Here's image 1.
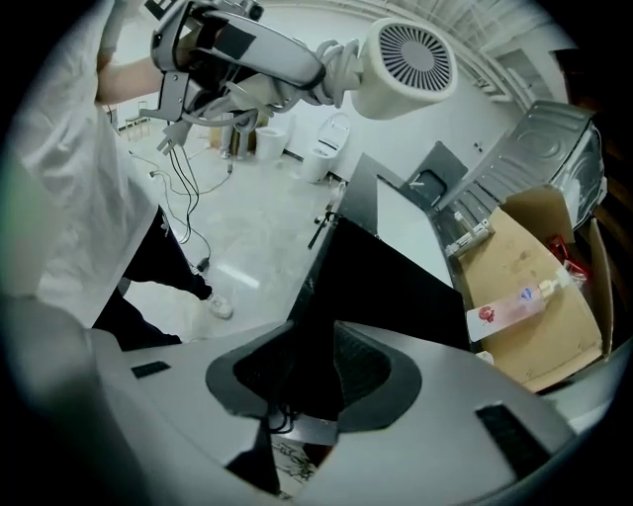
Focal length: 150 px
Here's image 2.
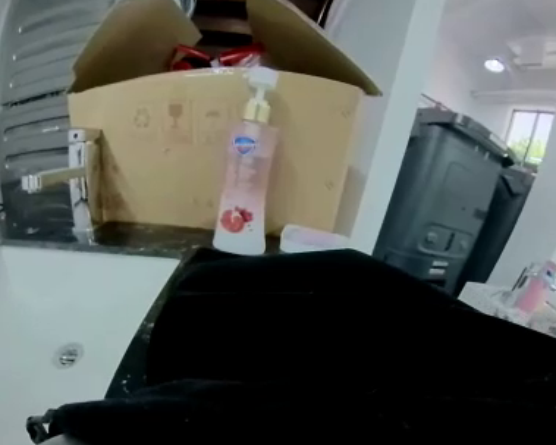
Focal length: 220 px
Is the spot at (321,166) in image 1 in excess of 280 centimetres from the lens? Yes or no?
no

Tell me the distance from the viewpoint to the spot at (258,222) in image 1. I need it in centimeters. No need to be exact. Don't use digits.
one hundred twenty-eight centimetres

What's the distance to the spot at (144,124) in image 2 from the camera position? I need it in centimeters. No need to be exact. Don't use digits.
thirty-five centimetres

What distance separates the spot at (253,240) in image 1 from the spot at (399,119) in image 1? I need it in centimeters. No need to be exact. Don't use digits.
two hundred thirty-six centimetres

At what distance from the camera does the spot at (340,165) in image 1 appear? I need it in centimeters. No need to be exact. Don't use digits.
two hundred sixteen centimetres

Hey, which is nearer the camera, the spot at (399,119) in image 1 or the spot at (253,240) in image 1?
the spot at (253,240) in image 1

